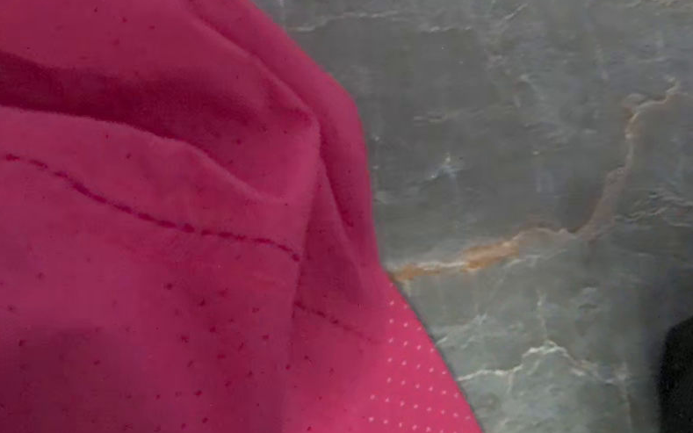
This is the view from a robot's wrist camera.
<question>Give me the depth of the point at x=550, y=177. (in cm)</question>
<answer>16.8 cm.</answer>
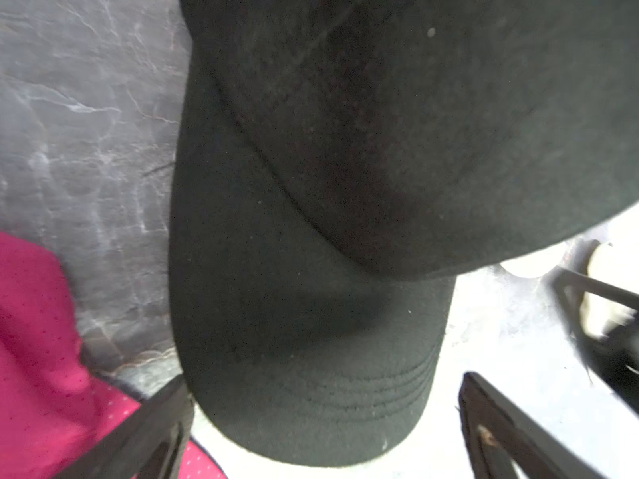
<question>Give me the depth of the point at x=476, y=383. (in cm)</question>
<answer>8.6 cm.</answer>
